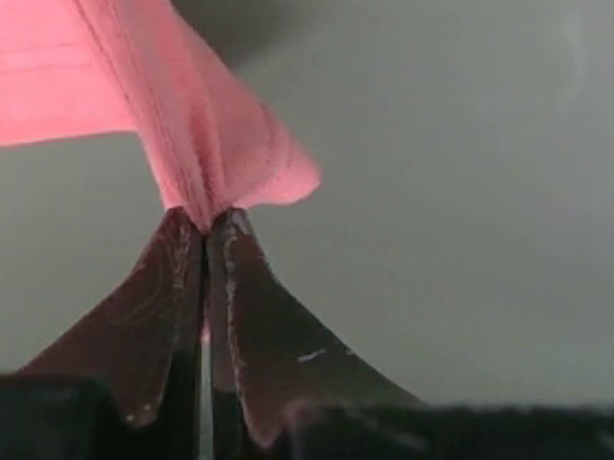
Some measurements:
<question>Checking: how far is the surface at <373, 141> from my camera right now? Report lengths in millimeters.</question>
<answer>The depth is 212 mm.</answer>
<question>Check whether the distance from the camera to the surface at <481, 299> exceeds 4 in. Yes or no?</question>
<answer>Yes.</answer>
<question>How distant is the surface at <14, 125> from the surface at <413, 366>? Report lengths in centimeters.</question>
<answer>About 13.9 cm.</answer>
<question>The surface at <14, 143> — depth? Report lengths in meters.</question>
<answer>About 0.236 m from the camera.</answer>
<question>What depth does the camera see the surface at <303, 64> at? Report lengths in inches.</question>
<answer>About 7.9 in from the camera.</answer>
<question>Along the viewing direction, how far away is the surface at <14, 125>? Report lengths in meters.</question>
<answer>Roughly 0.229 m.</answer>
